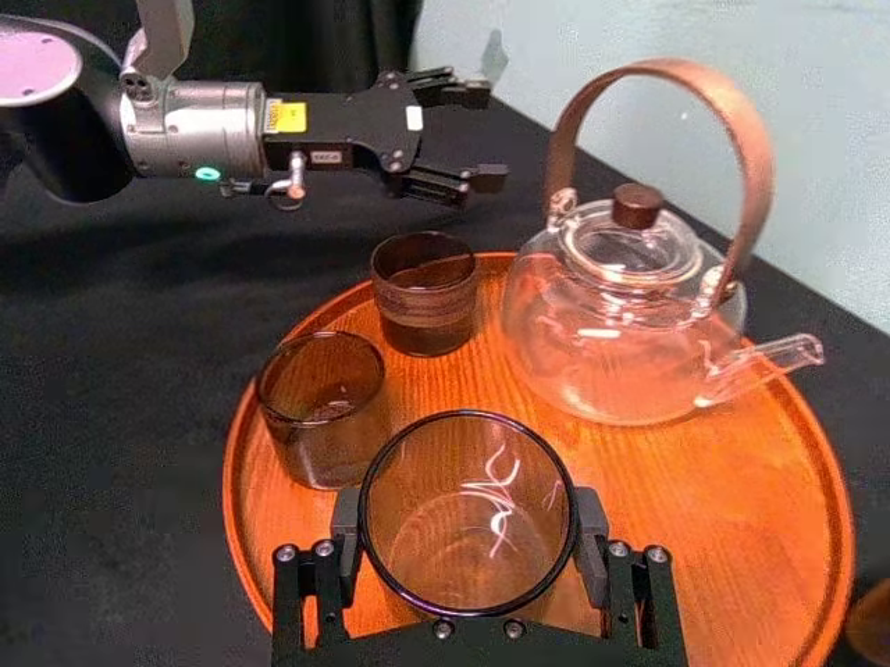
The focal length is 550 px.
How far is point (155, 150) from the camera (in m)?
0.32
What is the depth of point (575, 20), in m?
0.60
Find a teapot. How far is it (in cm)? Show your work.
Position in the image: (622, 309)
Edges: (595, 80), (681, 415)
Apparent size = sqrt((681 - 595)^2 + (415 - 80)^2) = 346 px
Real size: about 18.6 cm
Distance from the camera = focal length * real size / apparent size = 550 * 18.6 / 346 = 29.6 cm
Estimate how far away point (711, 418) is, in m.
0.33
